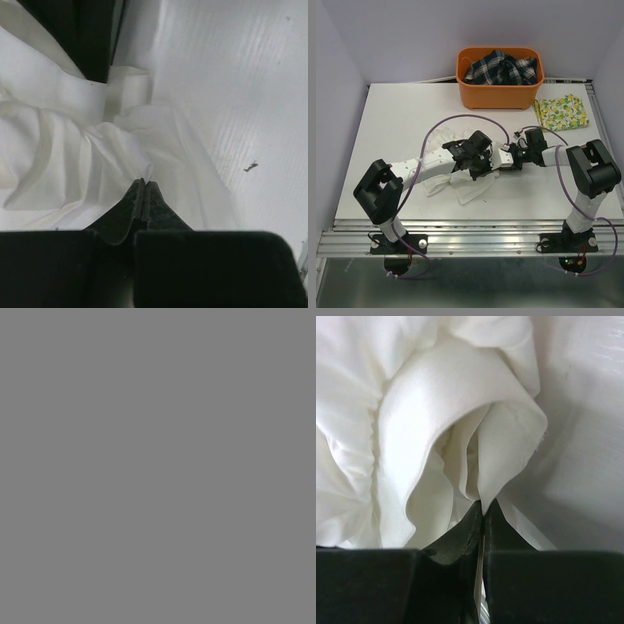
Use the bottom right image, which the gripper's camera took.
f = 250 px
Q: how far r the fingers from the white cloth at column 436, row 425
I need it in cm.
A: approx. 6.9 cm
